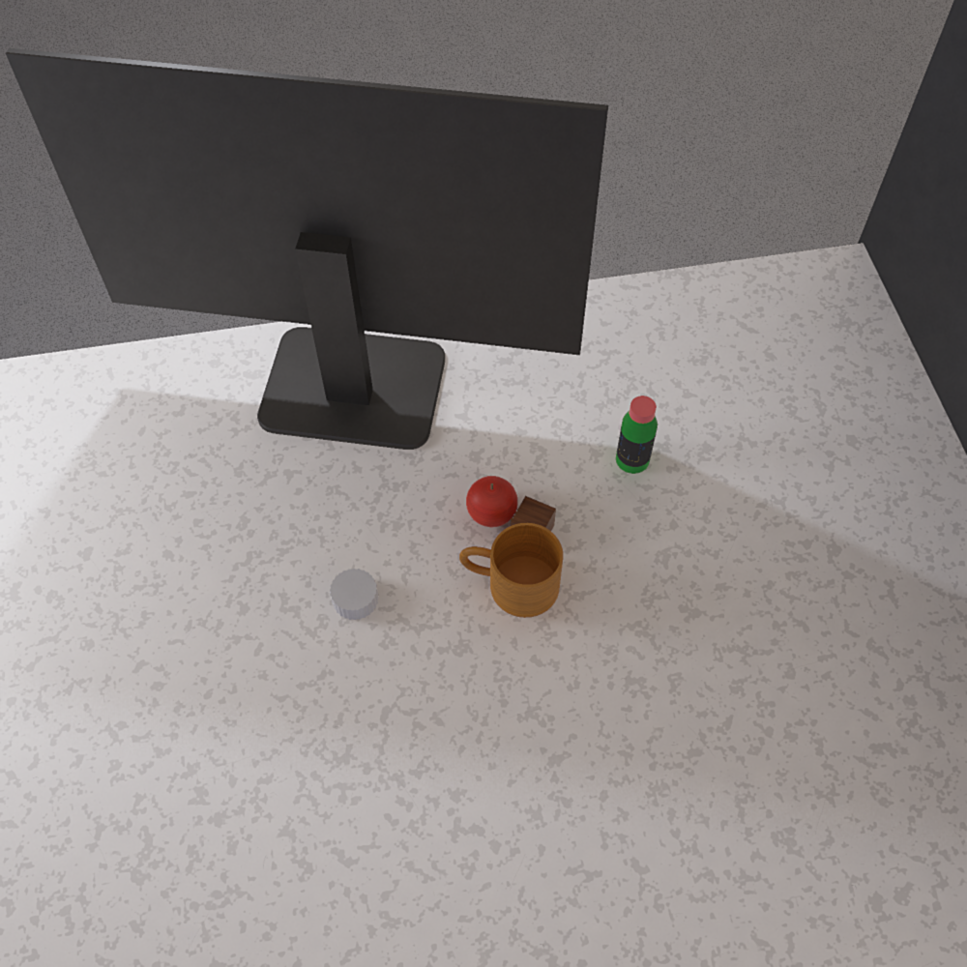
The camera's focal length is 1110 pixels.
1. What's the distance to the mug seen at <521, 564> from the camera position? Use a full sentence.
The mug seen at <521, 564> lies at roughly 4.2 ft from the camera.
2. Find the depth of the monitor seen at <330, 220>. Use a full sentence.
The monitor seen at <330, 220> lies at roughly 3.8 ft from the camera.
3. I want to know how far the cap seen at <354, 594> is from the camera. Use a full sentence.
The range from the camera to the cap seen at <354, 594> is 4.1 ft.
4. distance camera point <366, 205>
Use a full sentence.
By my estimate, point <366, 205> is 3.7 ft from the camera.
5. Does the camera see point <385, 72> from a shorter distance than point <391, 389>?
No
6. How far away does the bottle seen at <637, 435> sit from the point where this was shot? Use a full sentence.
The range from the camera to the bottle seen at <637, 435> is 4.2 ft.
